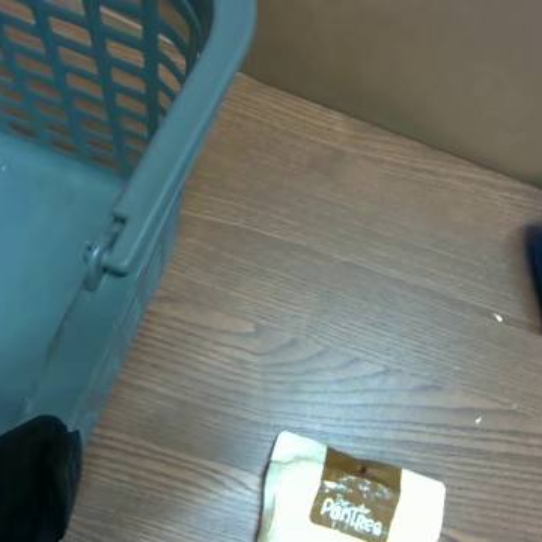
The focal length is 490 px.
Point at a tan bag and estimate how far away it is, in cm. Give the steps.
Pixel: (341, 497)
Edge pixels: (266, 485), (443, 507)
Apparent size = √((443 - 266)² + (507 - 485)²) = 178 px
Real size ≈ 15.8 cm
Distance from the camera = focal length · real size / apparent size = 490 · 15.8 / 178 = 43.5 cm
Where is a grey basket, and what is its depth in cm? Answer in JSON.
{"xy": [20, 112], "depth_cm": 40.9}
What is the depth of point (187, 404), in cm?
41.8
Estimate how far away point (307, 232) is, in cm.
48.9
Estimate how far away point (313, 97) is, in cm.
53.4
